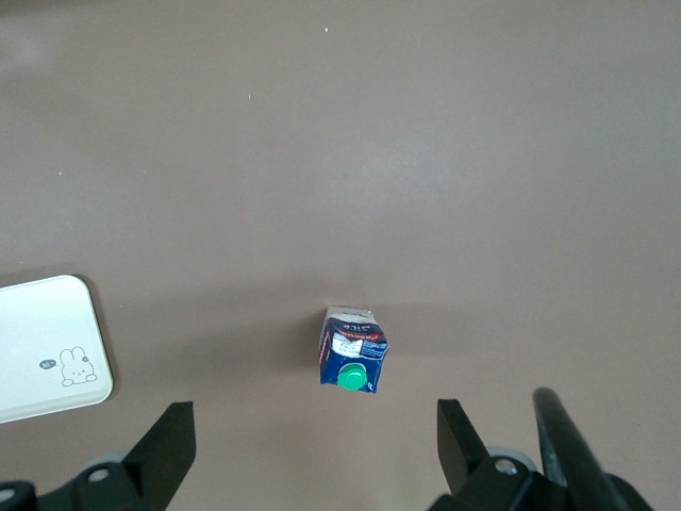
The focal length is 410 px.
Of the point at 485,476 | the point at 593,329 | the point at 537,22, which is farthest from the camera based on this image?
the point at 593,329

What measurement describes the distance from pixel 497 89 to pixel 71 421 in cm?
88.9

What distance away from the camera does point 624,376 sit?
0.69 meters

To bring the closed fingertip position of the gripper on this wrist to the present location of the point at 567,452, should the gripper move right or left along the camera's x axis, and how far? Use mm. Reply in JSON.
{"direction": "right", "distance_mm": 73}

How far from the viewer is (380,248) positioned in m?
0.67

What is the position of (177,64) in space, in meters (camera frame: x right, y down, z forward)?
(-0.258, -0.299, 0.634)

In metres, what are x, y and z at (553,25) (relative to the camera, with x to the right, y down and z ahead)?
(0.325, -0.358, 0.629)

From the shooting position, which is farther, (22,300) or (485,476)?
(22,300)

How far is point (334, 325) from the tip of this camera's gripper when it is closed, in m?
0.37

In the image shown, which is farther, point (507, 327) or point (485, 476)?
point (507, 327)

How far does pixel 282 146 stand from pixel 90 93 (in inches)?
12.23

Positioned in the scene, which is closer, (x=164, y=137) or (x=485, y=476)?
(x=485, y=476)

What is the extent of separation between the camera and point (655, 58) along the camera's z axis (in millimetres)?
634

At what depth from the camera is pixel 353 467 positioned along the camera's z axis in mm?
706

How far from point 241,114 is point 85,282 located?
374 millimetres

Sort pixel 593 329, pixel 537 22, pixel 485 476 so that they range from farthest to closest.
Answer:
pixel 593 329
pixel 537 22
pixel 485 476

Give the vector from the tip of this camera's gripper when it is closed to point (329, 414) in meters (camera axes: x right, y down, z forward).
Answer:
(-0.013, 0.207, 0.531)

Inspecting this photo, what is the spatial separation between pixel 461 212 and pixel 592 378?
1.186ft

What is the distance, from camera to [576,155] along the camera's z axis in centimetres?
65.0

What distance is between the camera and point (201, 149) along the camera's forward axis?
2.127 ft

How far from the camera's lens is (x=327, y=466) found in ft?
2.31

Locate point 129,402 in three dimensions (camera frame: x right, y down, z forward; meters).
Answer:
(-0.362, 0.247, 0.691)

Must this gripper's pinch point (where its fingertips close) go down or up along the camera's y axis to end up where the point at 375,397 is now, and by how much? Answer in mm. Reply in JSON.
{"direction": "down", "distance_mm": 177}

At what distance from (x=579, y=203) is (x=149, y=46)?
722 millimetres

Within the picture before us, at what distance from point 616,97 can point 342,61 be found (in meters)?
0.43

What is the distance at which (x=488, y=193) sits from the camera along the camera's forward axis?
65.6 centimetres

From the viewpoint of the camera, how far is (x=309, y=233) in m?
0.66
